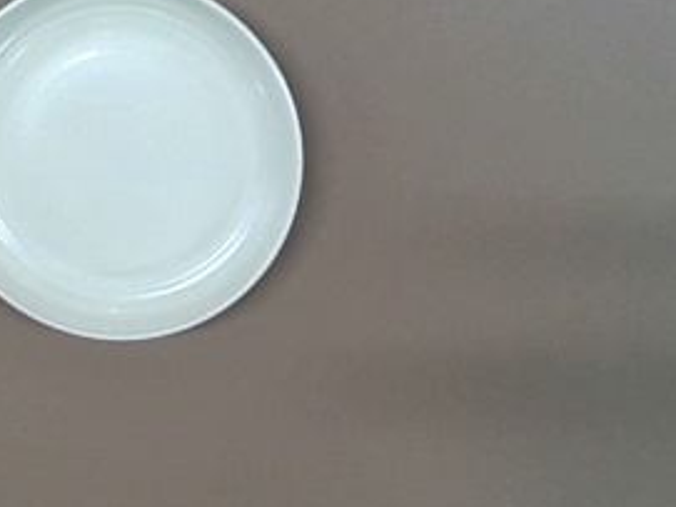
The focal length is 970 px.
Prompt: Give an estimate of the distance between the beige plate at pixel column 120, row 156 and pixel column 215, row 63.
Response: 7.3 cm.

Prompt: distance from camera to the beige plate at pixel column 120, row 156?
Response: 52.5 cm.

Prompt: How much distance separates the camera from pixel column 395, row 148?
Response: 54.5 cm.

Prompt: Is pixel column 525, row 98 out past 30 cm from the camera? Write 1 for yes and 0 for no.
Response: 1

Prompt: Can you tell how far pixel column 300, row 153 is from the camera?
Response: 51.6 cm.

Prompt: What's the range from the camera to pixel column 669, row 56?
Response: 54.8 cm.

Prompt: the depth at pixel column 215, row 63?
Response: 51.3 cm.

